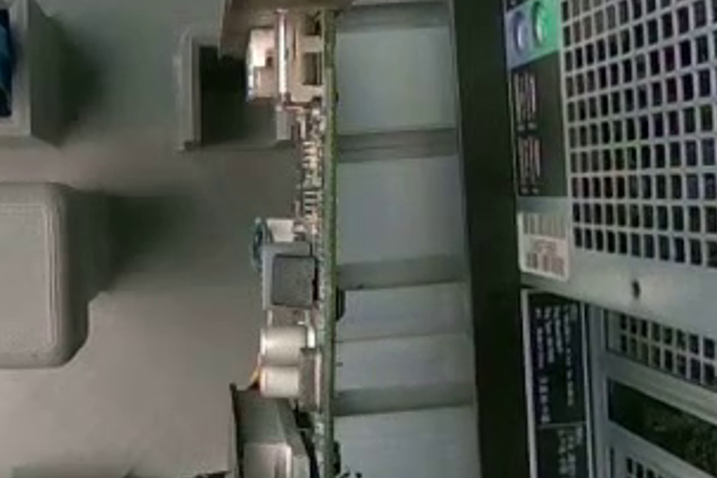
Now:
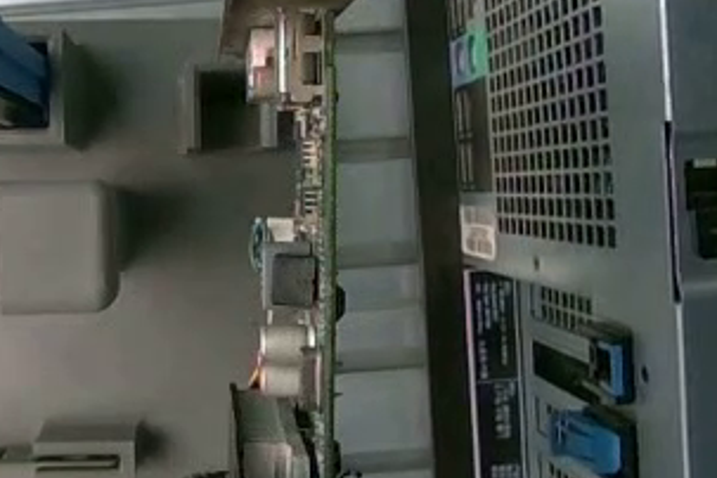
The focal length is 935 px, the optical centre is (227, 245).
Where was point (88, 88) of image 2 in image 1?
[64, 70]
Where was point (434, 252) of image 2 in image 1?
[484, 268]
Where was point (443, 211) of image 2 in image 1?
[495, 219]
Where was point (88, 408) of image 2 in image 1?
[65, 457]
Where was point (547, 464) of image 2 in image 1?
out of view
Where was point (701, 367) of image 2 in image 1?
out of view
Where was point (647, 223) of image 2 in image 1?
out of view
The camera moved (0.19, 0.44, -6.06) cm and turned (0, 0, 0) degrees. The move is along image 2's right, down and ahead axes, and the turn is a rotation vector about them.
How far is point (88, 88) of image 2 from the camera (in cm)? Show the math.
Match in image 1: (64, 70)
Lens distortion: small
Without the rotation = (64, 70) rotated by (0, 0, 0) degrees = (64, 70)
Shift in x = 64 - 88 = -24 px
Pixels from centre = 64 - 227 = -163 px
Depth = (focal length · move right - pixels from centre · move ahead) / shift = (935 · 0.19 - (-163) · (-6.06)) / (-24) = (177.65 - 987.78) / (-24) = -810.13 / (-24) = 33.8 cm
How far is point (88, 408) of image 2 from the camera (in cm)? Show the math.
Match in image 1: (65, 457)
Lens distortion: small
Without the rotation = (65, 457) rotated by (0, 0, 0) degrees = (65, 457)
Shift in y = 457 - 408 = 49 px
Pixels from centre = 457 - 245 = 212 px
Depth = (focal length · move down - pixels from centre · move ahead) / shift = (935 · 0.44 - 212 · (-6.06)) / 49 = (411.4 - (-1284.72)) / 49 = 1696.12 / 49 = 34.6 cm
